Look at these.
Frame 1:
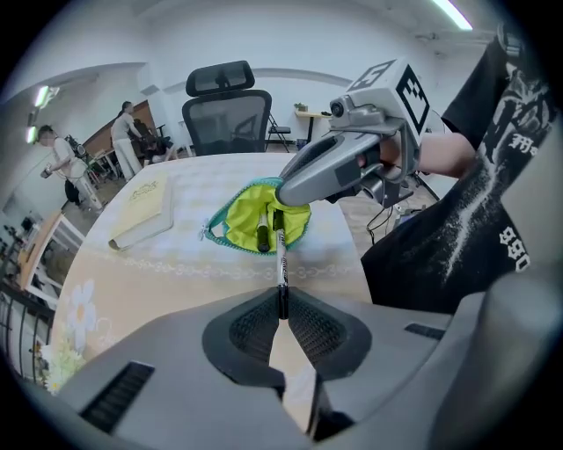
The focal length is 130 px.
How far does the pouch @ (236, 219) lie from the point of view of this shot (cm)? 12.9 centimetres
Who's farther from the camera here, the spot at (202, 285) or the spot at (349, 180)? The spot at (202, 285)
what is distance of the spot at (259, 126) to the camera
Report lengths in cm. 69.2 centimetres
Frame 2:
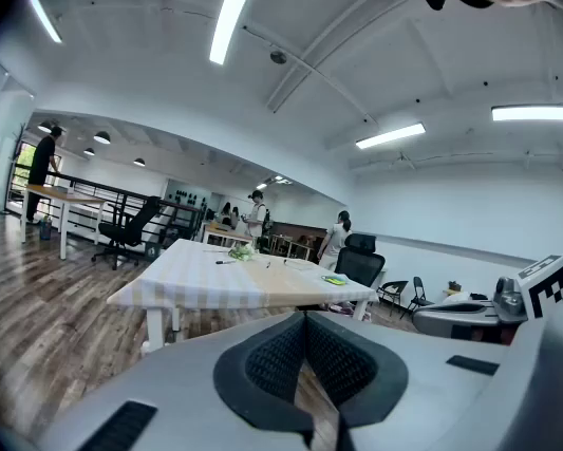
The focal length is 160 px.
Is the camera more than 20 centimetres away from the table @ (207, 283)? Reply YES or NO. YES
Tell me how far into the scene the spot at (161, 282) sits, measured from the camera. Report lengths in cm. 44.5 centimetres
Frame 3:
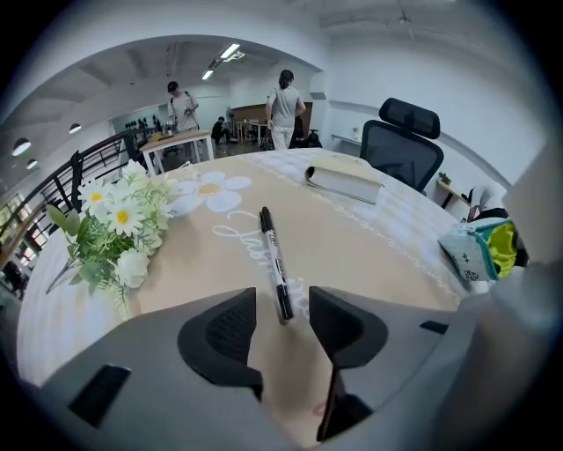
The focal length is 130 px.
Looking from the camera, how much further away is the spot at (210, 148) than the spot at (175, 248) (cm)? 127.0 centimetres
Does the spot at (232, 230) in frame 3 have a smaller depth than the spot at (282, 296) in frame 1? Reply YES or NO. NO
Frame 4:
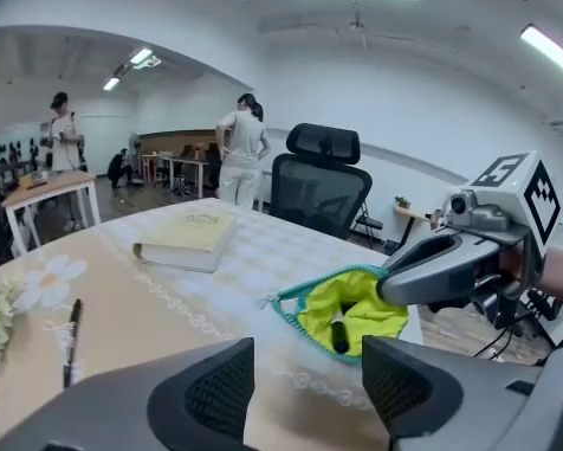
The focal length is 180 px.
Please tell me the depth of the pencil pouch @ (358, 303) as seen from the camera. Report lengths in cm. 14.1 centimetres
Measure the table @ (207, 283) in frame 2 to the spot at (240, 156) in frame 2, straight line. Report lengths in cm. 312.6 centimetres
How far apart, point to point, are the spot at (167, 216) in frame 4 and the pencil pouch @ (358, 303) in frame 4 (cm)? 58.7 centimetres
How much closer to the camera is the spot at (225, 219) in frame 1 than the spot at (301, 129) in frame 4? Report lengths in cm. 73.5 centimetres
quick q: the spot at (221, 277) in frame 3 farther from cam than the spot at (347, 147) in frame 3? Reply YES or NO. NO
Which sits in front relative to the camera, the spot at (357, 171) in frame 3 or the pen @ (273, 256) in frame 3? The pen @ (273, 256) in frame 3
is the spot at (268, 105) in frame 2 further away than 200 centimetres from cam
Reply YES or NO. YES
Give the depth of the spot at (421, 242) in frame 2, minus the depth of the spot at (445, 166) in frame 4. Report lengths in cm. 50.2 centimetres
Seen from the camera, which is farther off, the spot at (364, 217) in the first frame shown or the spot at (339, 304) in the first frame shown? The spot at (364, 217) in the first frame shown
